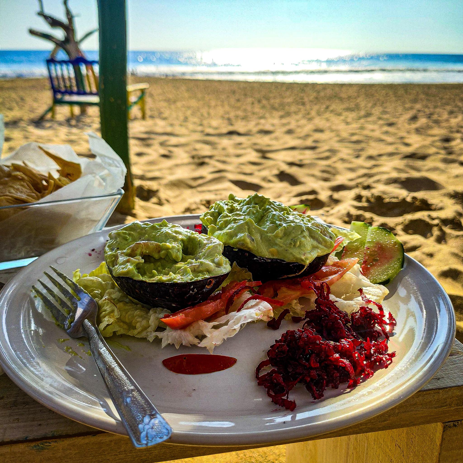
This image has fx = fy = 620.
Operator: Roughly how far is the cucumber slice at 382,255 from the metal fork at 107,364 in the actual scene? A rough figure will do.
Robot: 208 millimetres
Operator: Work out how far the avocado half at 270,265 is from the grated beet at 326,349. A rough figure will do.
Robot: 76 millimetres
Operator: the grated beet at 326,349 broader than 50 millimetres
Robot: yes
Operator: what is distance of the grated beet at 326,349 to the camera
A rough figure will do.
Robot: 322 millimetres
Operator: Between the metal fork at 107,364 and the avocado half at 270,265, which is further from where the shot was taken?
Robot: the avocado half
